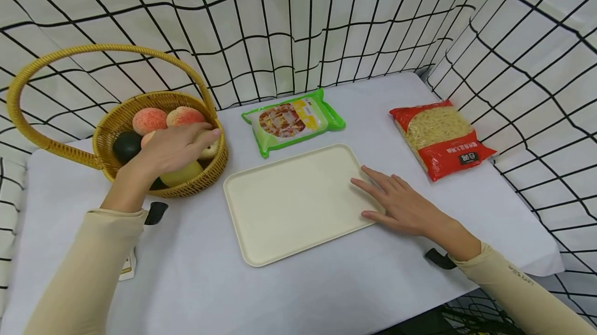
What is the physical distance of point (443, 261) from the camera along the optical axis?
1.334 ft

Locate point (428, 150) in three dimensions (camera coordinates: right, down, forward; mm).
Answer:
(297, -43, 509)

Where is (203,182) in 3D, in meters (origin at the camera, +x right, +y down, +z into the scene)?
(-0.188, 0.032, 0.461)

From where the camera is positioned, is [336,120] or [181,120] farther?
[336,120]

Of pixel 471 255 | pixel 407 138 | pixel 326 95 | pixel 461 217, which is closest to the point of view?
pixel 471 255

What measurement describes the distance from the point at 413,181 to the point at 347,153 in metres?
0.163

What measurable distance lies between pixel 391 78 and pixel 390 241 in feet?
1.659

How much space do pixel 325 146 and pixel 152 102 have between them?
1.319 ft

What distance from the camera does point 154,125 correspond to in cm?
48.6

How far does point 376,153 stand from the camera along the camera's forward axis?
53.8 cm

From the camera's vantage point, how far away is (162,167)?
0.351 meters

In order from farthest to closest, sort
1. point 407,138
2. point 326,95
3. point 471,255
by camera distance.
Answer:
1. point 326,95
2. point 407,138
3. point 471,255

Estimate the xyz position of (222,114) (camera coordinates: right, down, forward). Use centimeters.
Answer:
(-18.9, -14.5, 57.6)

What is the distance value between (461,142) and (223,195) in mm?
547

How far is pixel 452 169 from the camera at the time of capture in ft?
1.635

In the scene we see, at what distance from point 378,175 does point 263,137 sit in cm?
27.0

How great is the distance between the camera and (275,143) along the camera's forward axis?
52.7 cm

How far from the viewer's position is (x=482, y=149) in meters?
0.508

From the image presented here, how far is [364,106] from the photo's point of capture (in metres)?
0.607

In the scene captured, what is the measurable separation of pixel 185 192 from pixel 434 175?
0.529 metres

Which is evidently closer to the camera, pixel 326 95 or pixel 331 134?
pixel 331 134

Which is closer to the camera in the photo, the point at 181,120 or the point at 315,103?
the point at 181,120

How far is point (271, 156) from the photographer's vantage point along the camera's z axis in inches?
21.02
